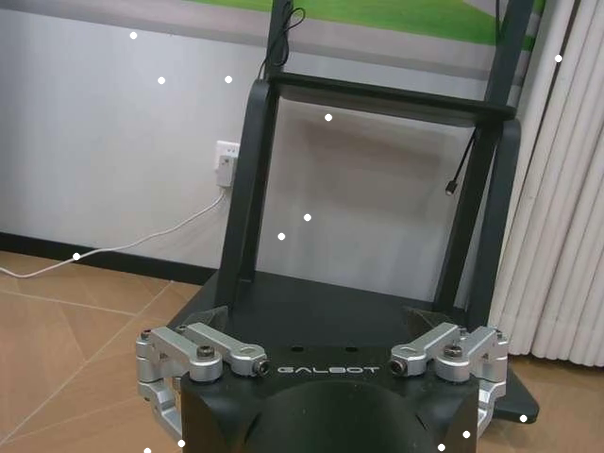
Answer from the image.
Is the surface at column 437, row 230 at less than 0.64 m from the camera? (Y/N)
N
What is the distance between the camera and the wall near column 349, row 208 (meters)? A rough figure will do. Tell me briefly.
Maybe 1.04 m.
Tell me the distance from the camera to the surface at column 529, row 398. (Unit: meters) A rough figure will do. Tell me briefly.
Maybe 0.66 m.
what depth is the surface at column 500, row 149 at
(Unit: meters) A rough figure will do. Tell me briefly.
The depth is 0.74 m.
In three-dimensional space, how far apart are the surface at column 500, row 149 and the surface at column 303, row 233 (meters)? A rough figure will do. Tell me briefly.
I get 0.54 m.
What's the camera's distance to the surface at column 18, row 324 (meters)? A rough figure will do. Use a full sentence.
The camera is 0.79 m from the surface at column 18, row 324.
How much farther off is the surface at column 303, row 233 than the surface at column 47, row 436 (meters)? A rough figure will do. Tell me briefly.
That's about 0.53 m.
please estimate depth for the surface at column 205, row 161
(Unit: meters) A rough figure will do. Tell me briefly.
It's 1.04 m away.
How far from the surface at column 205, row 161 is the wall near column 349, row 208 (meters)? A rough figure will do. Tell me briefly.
About 0.42 m, straight-line.
